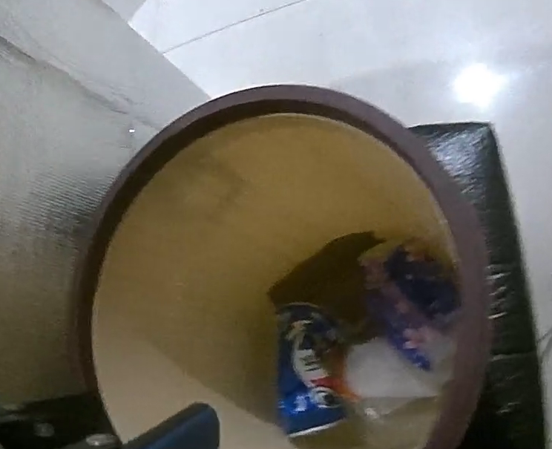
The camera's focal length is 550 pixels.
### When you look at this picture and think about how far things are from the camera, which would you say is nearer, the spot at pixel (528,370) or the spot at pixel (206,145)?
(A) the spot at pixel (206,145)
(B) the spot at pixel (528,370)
A

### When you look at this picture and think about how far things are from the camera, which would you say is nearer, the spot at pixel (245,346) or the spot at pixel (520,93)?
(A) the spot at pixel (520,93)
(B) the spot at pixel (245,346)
B

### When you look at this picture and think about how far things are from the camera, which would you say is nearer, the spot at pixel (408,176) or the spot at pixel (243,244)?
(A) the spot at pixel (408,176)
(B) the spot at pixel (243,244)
A

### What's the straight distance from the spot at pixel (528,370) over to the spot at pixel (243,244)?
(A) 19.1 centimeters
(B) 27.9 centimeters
B

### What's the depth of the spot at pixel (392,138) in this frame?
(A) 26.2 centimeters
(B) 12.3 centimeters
A

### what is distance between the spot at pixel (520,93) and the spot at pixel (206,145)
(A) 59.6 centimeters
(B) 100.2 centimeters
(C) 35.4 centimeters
A

